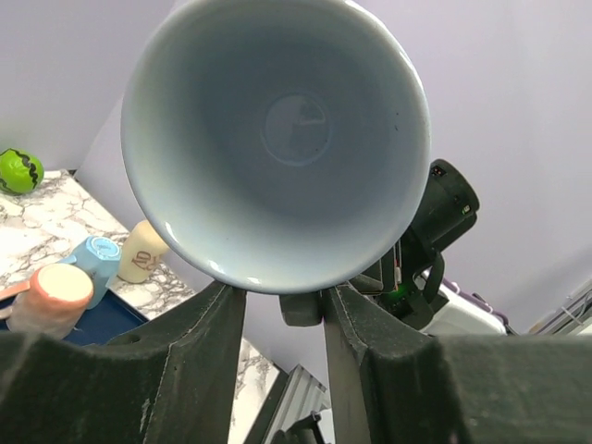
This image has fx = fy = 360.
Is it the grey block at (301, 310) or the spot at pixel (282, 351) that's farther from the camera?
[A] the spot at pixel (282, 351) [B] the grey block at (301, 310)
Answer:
[A]
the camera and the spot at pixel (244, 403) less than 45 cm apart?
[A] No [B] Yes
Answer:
[A]
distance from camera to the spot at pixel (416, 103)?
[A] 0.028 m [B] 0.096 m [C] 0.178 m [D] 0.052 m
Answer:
[B]
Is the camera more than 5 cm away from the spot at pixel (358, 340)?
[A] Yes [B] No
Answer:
[A]
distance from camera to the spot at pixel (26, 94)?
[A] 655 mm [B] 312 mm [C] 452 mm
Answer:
[A]
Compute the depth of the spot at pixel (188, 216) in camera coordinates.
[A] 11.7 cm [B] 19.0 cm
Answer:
[A]
